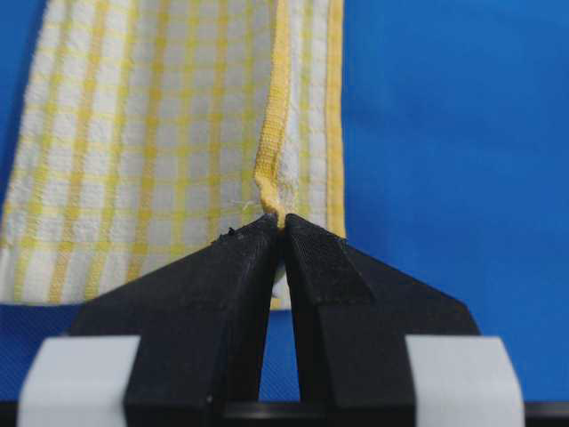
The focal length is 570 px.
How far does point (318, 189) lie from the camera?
0.773 ft

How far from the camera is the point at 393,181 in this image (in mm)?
256

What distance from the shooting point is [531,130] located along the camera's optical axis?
0.291 metres

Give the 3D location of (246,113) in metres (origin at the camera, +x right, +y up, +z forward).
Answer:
(-0.011, 0.040, 0.232)

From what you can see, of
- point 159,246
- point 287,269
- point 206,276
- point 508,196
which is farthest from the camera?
point 508,196

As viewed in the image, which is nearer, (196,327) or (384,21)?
(196,327)

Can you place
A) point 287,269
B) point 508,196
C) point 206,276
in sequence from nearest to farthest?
1. point 206,276
2. point 287,269
3. point 508,196

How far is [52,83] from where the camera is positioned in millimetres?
223

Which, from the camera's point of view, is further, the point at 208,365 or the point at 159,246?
the point at 159,246

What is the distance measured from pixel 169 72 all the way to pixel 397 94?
110 millimetres

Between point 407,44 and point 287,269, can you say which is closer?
point 287,269

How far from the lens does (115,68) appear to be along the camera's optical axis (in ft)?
0.770

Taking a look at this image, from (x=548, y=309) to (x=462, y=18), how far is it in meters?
0.159

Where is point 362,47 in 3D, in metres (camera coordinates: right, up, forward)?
(0.043, 0.080, 0.279)

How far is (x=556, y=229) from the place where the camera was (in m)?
0.272

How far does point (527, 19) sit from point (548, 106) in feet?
0.187

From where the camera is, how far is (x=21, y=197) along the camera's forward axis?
20.3 cm

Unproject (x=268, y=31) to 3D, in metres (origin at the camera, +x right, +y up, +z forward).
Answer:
(-0.003, 0.076, 0.240)

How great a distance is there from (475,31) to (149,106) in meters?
0.183

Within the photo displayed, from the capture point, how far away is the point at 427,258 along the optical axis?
247 mm

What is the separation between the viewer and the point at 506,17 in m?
0.316

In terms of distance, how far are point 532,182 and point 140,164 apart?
0.188 meters

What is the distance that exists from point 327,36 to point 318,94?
0.034 metres
